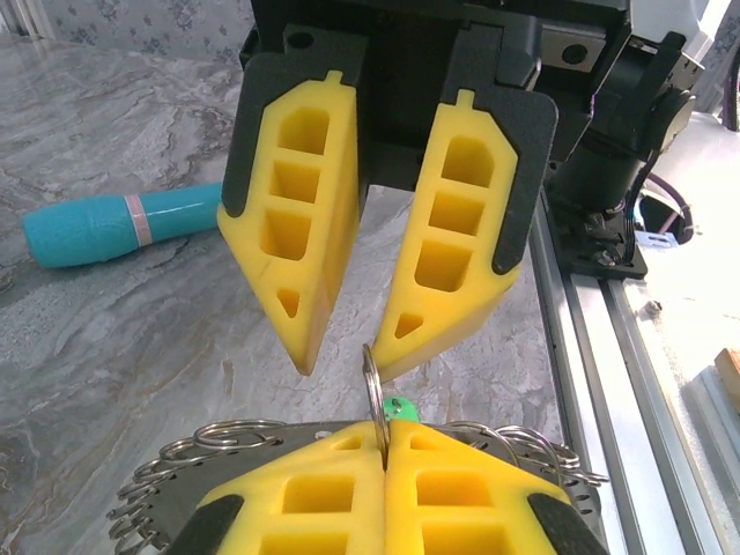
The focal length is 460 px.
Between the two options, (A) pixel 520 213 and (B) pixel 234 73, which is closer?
(A) pixel 520 213

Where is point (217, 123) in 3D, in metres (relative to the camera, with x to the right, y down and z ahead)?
(-0.170, -0.167, 0.486)

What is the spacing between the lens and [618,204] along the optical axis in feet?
1.307

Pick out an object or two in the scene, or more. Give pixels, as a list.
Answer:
- keyring (374, 387)

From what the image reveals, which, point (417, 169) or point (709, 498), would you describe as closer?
point (417, 169)

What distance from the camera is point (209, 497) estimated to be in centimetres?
6.4

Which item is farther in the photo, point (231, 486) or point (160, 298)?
point (160, 298)

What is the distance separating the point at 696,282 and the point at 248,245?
0.395m

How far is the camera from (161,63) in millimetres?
592

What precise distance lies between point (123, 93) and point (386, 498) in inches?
23.35

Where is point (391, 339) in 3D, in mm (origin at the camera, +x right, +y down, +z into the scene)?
(3, 13, 95)

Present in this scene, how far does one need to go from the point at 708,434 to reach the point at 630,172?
20.8 centimetres

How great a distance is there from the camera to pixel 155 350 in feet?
0.898

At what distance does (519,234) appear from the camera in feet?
0.315

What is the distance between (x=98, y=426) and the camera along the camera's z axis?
23.7 cm

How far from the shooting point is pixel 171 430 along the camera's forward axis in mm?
239

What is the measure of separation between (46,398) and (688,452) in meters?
0.361

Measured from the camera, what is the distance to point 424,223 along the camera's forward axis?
97 mm
